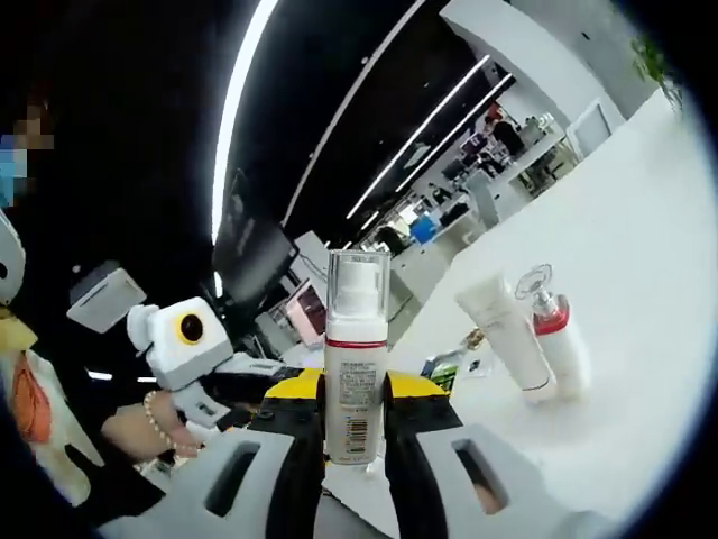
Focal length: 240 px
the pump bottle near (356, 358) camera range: 0.099 metres
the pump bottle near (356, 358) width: 0.028 metres
